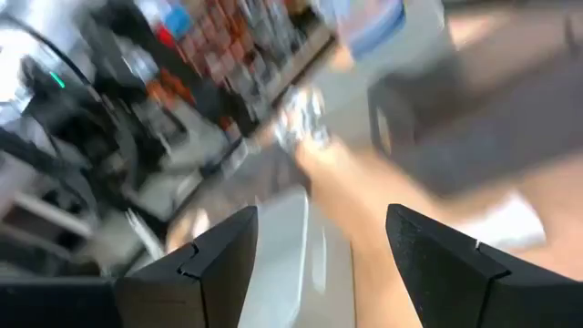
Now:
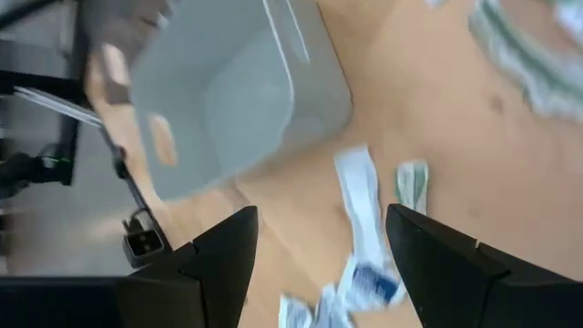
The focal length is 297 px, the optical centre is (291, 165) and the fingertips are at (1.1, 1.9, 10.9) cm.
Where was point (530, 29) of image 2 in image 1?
out of view
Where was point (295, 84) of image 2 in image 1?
[301, 306]
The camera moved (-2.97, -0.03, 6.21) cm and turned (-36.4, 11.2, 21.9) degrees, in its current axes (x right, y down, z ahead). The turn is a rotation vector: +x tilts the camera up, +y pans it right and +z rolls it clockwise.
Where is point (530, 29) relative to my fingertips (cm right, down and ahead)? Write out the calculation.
Match in image 1: out of view, so can't triangulate
Estimated depth: about 14.9 cm
Right of the camera = (x - centre x) * depth / focal length = (530 - 291) * 14.9 / 297 = 12.0 cm
Down from the camera = (y - centre y) * depth / focal length = (29 - 165) * 14.9 / 297 = -6.8 cm
Offset = (right, down, depth) - fingertips = (12.0, -6.8, 14.9) - (1.1, 1.9, 10.9) = (10.9, -8.7, 4.0) cm
Between the fingers? no
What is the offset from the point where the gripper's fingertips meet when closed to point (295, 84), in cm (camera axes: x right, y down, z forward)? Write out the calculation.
Match in image 1: (301, 306)
Lens distortion: small
With the camera's turn undone = (301, 306) rotated by (36.4, -11.2, -21.9) degrees = (257, 109)
Disparity in x = 257 - 295 = -38 px
Pixels from centre = 257 - 291 = -34 px
Depth = (focal length * move right - pixels from centre * move ahead) / disparity = (297 * (-2.97) - (-34) * 6.21) / (-38) = (-882.09 - (-211.14)) / (-38) = -670.95 / (-38) = 17.7 cm
Right of the camera = (x - centre x) * depth / focal length = (295 - 291) * 17.7 / 297 = 0.2 cm
Down from the camera = (y - centre y) * depth / focal length = (84 - 165) * 17.7 / 297 = -4.8 cm
Offset = (right, down, depth) - fingertips = (0.2, -4.8, 17.7) - (1.1, 1.9, 10.9) = (-0.9, -6.7, 6.8) cm
Between the fingers? no
